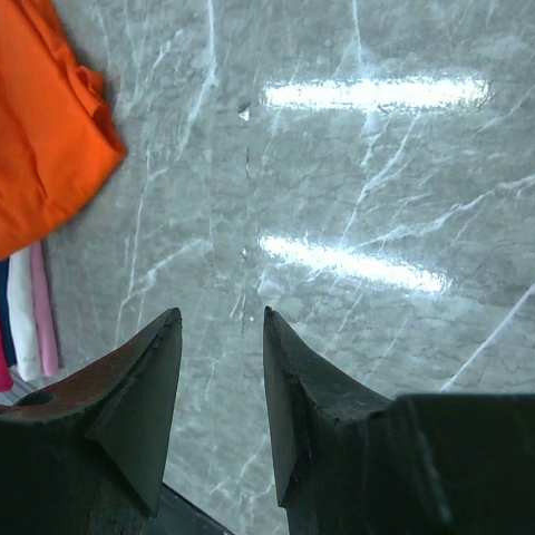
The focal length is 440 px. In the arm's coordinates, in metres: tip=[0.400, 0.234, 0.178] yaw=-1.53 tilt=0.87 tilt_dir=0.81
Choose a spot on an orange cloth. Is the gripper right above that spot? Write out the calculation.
Orange cloth: at (25, 122)
Spot straight below the gripper: (396, 235)
Error right in the image ≈ -0.373 m
Error up in the image ≈ 0.071 m
Image right, in the arm's axes = (cos(yaw), sin(yaw)) = (cos(-1.53), sin(-1.53)) = (0.041, -0.999)
Image up, in the arm's axes = (-sin(yaw), cos(yaw)) = (0.999, 0.041)
Move = error right × image right + error up × image up = -0.373 × (0.041, -0.999) + 0.071 × (0.999, 0.041) = (0.056, 0.376) m
New position = tip + move = (0.400, 0.234) + (0.056, 0.376) = (0.456, 0.610) m
Distance to move = √(0.056² + 0.376²) = 0.380 m
Lined up (within 0.02 m)? 0.380 ≥ 0.02, so no
